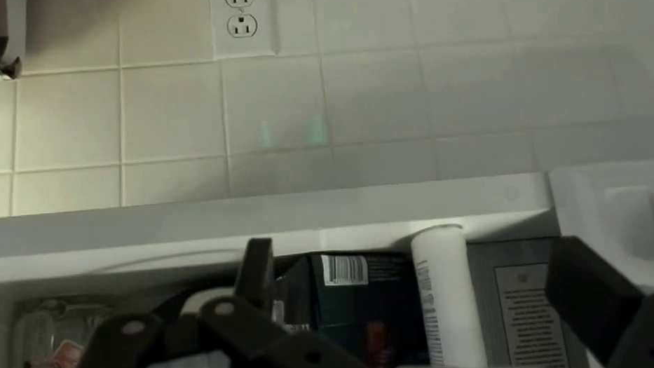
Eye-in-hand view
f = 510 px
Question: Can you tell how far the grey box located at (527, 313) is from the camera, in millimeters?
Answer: 343mm

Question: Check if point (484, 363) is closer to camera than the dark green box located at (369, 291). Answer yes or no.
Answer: Yes

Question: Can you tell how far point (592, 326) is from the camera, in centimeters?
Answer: 13.6cm

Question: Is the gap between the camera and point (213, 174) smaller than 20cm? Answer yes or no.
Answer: No

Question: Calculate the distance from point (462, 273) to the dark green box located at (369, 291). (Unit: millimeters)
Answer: 69mm

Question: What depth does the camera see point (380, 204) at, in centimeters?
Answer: 24.5cm

